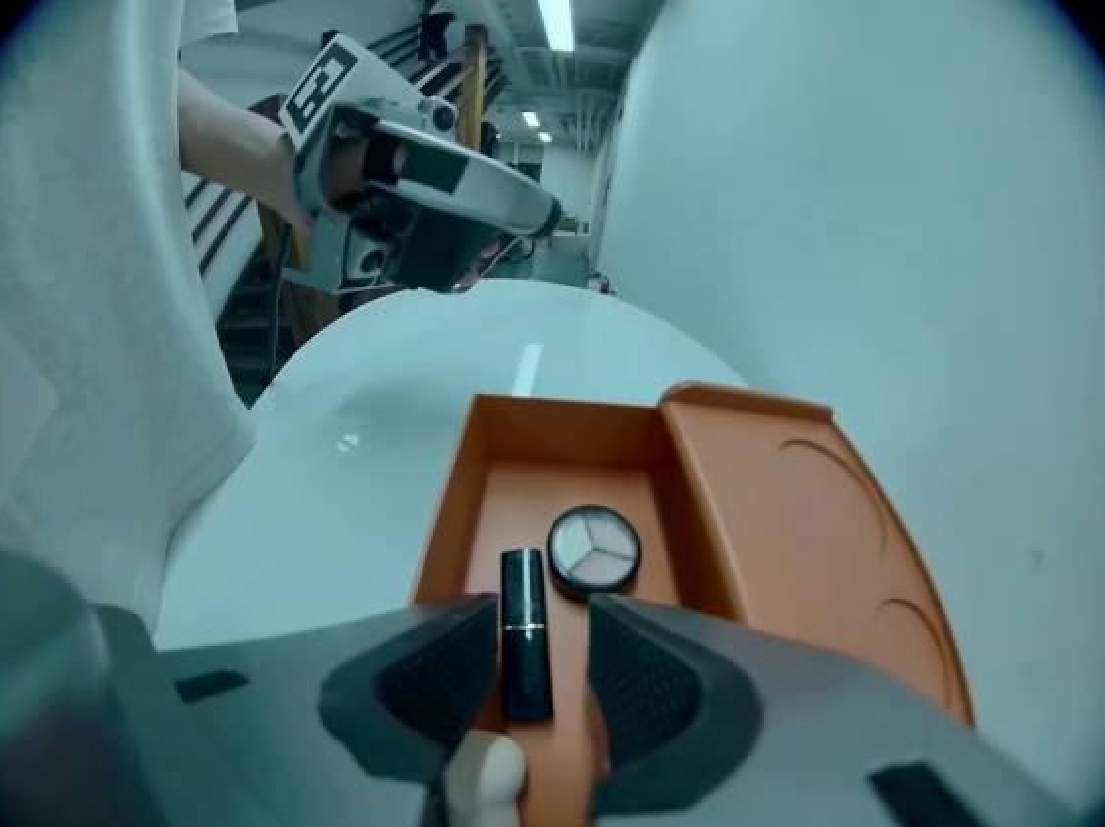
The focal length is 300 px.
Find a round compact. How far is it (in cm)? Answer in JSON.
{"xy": [595, 550], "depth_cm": 14.5}
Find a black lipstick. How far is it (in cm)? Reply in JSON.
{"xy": [524, 650], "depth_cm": 10.7}
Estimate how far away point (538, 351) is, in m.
0.328
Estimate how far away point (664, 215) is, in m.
0.771
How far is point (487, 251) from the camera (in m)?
0.162
